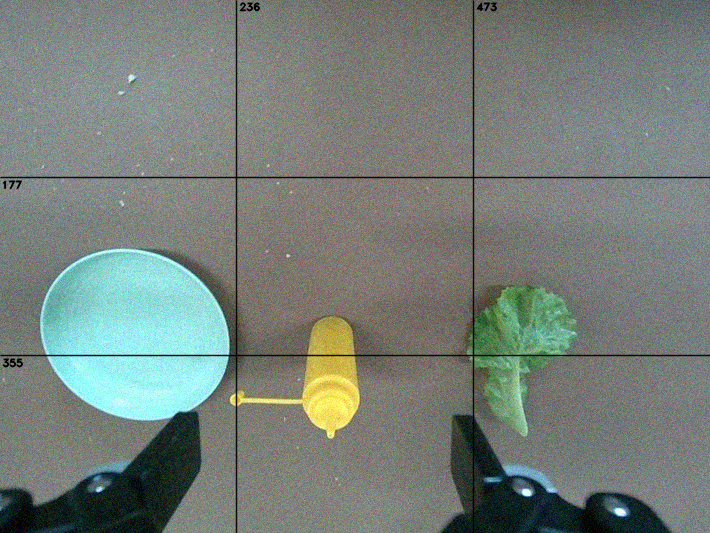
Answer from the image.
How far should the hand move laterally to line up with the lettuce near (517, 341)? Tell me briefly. 18.9 cm to the right, approximately.
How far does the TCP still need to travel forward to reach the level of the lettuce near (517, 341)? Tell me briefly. About 29.9 cm along the axis.
